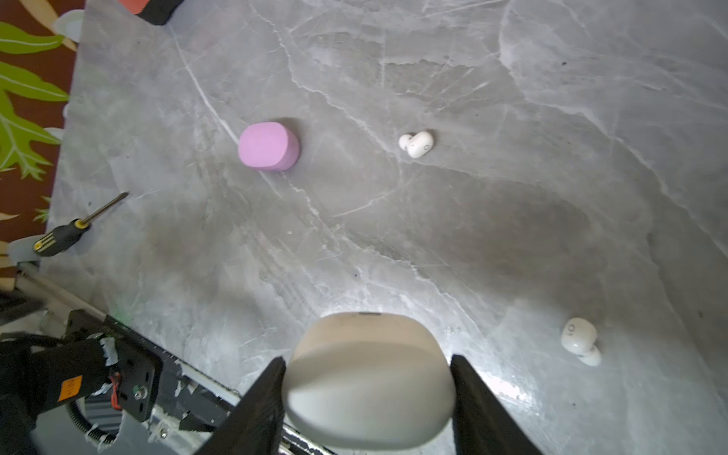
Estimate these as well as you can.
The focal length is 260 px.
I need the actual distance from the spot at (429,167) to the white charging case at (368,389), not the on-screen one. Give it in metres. Just about 0.170 m.
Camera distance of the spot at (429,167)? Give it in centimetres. Looks like 21.1 cm.
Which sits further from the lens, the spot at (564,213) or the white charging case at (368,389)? The spot at (564,213) is farther.
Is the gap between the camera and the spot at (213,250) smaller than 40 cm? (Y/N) Y
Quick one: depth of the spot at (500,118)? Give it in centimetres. That's 19.4 cm.
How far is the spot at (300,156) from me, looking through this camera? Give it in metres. 0.256 m.
